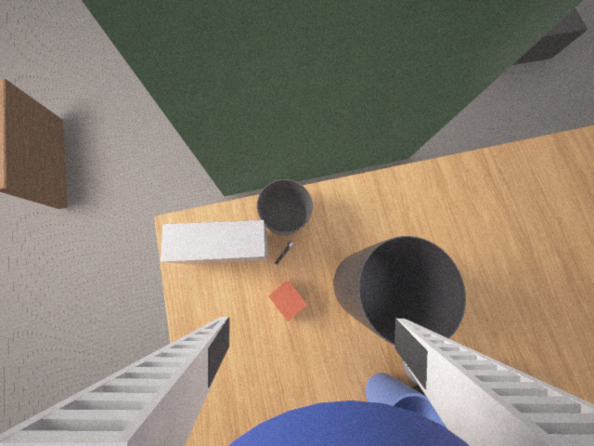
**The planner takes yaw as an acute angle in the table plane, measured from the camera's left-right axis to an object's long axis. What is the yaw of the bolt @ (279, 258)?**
52°

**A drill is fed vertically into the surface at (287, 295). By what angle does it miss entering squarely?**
0°

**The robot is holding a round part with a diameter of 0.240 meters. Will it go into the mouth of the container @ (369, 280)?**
no

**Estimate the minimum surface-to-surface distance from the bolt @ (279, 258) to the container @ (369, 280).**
0.084 meters

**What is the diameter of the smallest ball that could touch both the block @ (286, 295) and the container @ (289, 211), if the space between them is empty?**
0.073 meters

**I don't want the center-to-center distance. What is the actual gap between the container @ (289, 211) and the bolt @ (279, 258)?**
0.010 meters

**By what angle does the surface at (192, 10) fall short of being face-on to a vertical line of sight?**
90°

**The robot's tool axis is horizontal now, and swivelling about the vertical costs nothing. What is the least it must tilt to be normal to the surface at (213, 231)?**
90°

